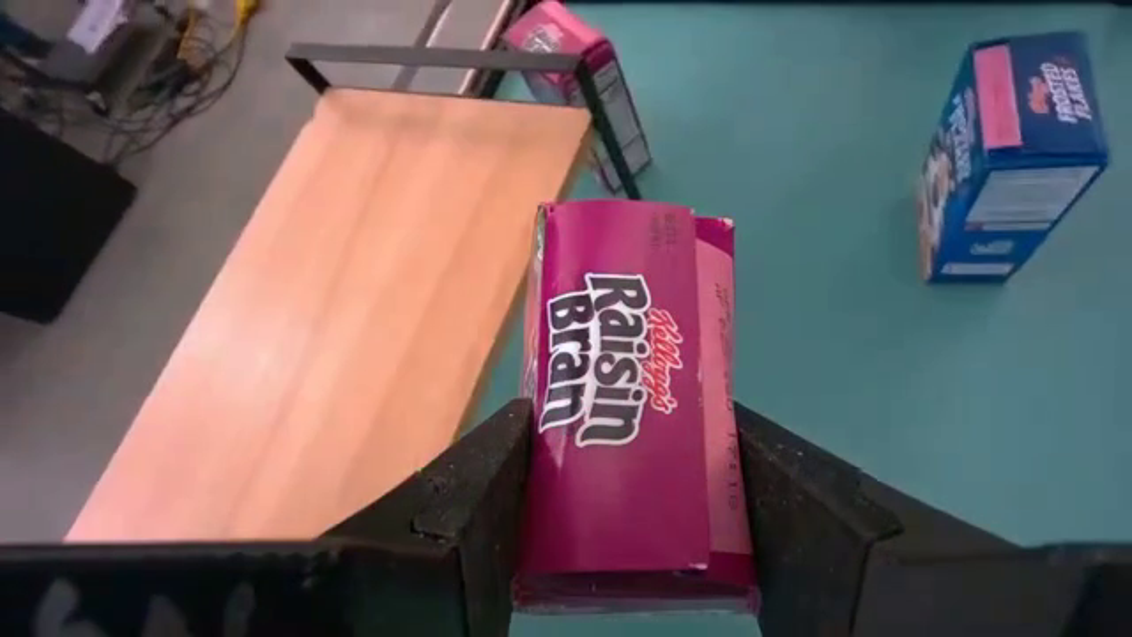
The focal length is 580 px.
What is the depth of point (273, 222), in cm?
33.7
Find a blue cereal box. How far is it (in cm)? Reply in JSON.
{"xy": [1016, 161], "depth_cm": 24.4}
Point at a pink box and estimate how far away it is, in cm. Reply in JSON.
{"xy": [634, 528], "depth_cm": 7.8}
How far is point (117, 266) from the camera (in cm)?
221.1
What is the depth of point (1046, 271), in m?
0.33
